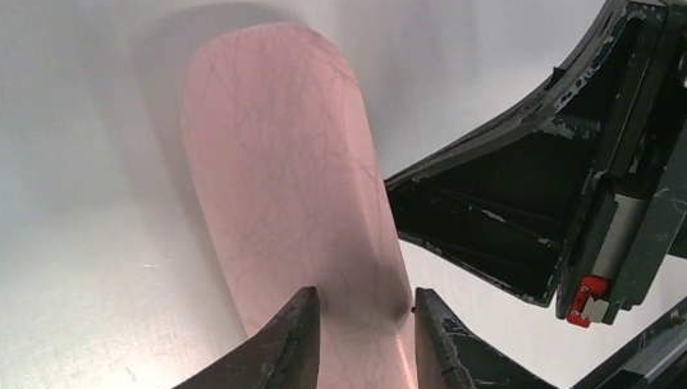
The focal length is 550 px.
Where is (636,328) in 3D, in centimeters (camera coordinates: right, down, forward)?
(22.8, 10.3, 40.8)

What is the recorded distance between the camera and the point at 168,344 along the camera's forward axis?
0.638 feet

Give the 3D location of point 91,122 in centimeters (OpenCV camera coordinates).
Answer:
(-7.8, -2.2, 17.7)

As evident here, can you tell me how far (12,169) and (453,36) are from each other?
0.193m

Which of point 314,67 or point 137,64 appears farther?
point 137,64

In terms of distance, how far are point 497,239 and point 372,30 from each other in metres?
0.105

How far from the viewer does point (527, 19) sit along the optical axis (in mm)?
300

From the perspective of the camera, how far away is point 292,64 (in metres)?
0.142

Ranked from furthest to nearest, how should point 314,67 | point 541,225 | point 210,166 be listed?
point 541,225
point 210,166
point 314,67

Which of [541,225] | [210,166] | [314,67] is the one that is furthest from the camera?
[541,225]

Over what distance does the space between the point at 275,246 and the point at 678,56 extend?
0.124 metres

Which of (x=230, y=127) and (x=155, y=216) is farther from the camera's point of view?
(x=155, y=216)

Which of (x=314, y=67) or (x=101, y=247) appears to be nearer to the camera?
(x=314, y=67)

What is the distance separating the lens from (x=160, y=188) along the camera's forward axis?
19.0 cm

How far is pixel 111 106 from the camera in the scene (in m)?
0.180

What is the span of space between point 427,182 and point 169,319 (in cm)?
10.3

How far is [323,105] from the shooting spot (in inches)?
5.54

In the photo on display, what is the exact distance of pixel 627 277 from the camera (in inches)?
6.45

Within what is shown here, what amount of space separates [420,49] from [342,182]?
135mm

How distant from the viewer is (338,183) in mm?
142

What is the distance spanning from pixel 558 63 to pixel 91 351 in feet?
0.916

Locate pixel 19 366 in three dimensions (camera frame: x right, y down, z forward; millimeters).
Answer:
(-98, 52, 168)

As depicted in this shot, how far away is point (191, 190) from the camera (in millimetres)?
197
